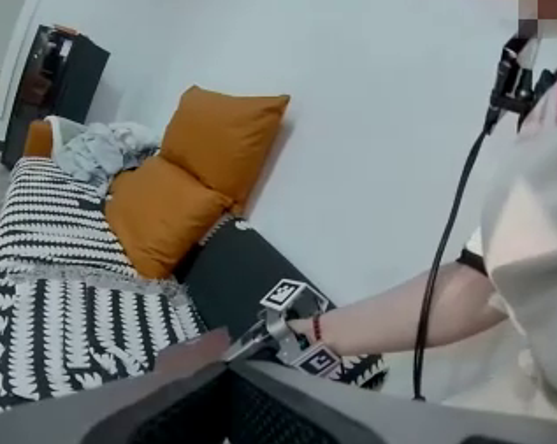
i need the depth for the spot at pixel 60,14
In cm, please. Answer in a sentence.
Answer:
The distance from the camera to the spot at pixel 60,14 is 123 centimeters.
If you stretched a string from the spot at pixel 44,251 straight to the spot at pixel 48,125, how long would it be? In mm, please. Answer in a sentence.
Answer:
The estimated distance from the spot at pixel 48,125 to the spot at pixel 44,251 is 880 millimeters.
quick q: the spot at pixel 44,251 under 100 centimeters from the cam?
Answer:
yes
